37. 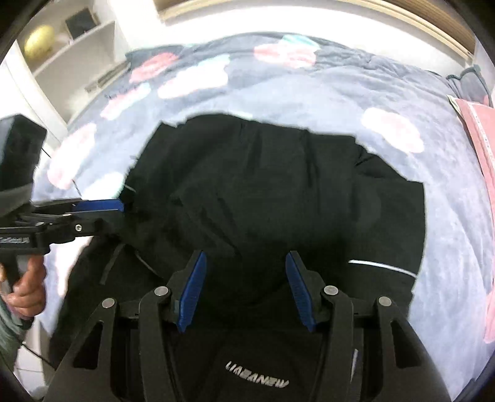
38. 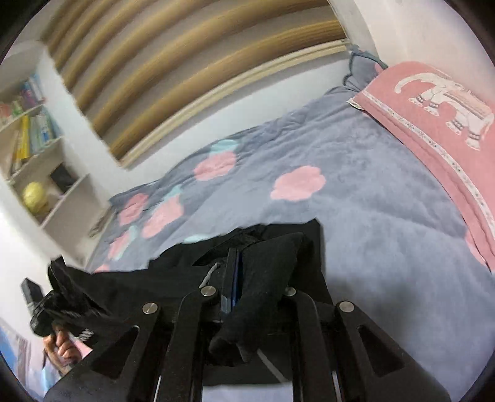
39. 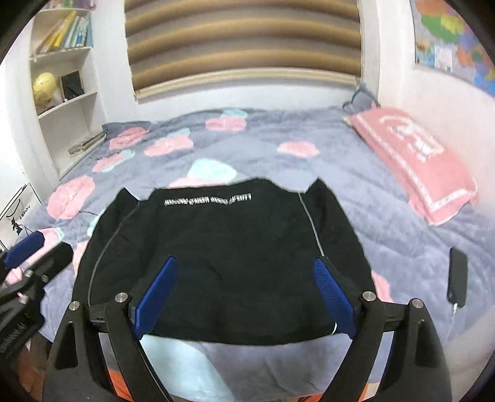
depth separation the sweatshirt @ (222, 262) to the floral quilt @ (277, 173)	0.300 meters.
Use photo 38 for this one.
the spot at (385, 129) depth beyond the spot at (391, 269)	0.210 meters.
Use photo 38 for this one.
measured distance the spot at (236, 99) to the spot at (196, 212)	0.543 meters.
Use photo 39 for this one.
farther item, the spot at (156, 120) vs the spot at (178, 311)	The spot at (156, 120).
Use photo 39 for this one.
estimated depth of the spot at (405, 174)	0.470 meters.
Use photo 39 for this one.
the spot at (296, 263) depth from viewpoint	0.267 meters.
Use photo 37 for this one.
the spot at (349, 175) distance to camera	0.235 meters.
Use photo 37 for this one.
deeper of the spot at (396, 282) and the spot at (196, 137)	The spot at (196, 137).
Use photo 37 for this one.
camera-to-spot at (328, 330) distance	0.053 meters.
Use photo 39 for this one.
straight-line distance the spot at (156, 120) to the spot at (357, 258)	1.262 meters.
